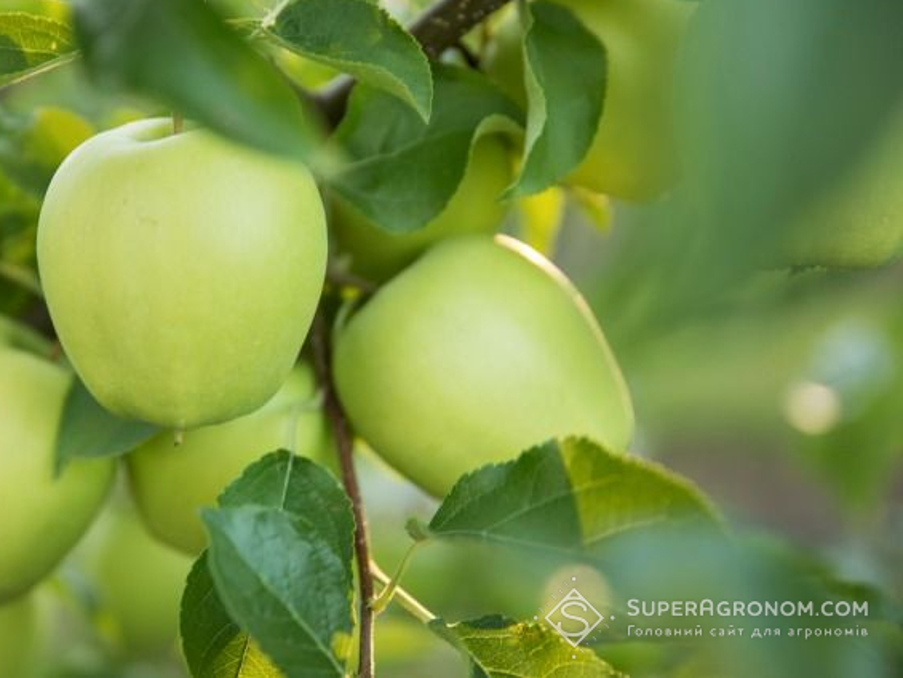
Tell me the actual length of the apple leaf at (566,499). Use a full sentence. The longest side of the apple leaf at (566,499) is approximately 2.9 in.
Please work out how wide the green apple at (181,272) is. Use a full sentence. The green apple at (181,272) is roughly 2.8 in across.
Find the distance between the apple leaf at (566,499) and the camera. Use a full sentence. In this image, the depth of the apple leaf at (566,499) is roughly 20.4 in.
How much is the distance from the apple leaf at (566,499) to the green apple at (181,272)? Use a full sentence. Measured point to point, the apple leaf at (566,499) and the green apple at (181,272) are 4.5 in apart.
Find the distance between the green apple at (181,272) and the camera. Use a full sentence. From the lens, the green apple at (181,272) is about 19.8 in away.
